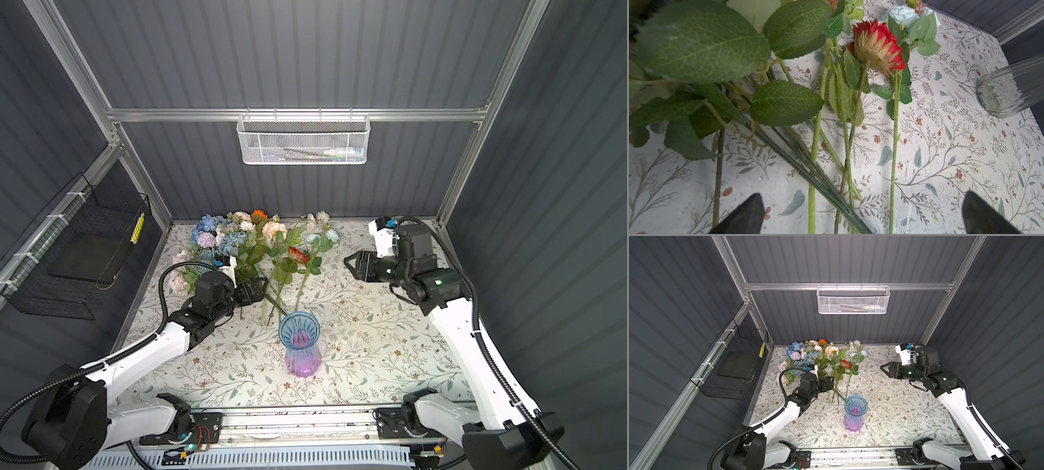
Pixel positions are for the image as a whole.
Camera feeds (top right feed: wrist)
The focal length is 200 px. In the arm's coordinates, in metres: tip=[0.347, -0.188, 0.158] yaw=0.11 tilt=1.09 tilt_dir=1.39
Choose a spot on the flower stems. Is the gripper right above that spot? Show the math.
Flower stems: at (847, 157)
Where the gripper would land: (791, 214)
Error right in the picture: about 0.049 m
Error up in the picture: about 0.052 m
Picture right, in the arm's axes = (cos(yaw), sin(yaw)) = (cos(0.11), sin(0.11)) = (0.994, 0.110)
Picture up, in the arm's axes = (-sin(yaw), cos(yaw)) = (-0.110, 0.994)
Move = error right * picture right + error up * picture up = 0.049 * (0.994, 0.110) + 0.052 * (-0.110, 0.994) = (0.043, 0.057) m
New position = tip + move = (0.347, -0.188) + (0.043, 0.057) = (0.390, -0.131) m
Distance to move = sqrt(0.043^2 + 0.057^2) = 0.071 m
Lined up (within 0.02 m)? 0.071 >= 0.02, so no
